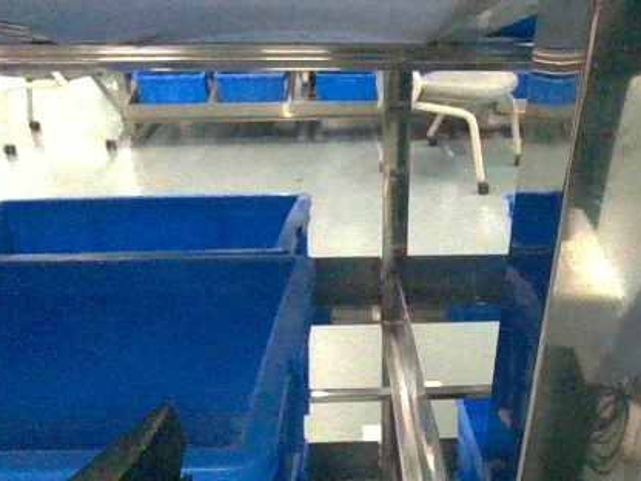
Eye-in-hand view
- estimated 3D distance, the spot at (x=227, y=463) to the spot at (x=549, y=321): 7.3 in
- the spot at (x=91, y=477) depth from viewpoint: 3.2 in
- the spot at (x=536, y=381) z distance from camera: 5.8 in
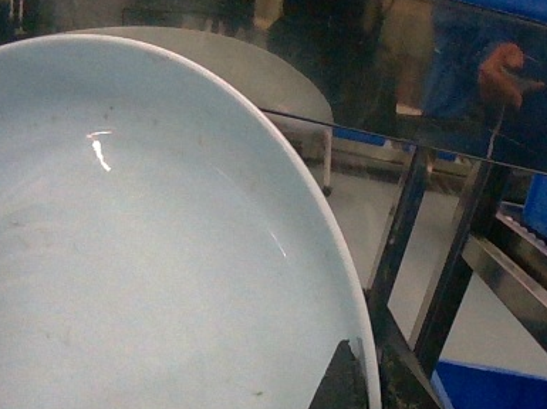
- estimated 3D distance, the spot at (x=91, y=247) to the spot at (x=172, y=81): 1.8 in
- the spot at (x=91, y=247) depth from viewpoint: 5.4 in
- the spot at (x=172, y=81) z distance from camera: 4.8 in
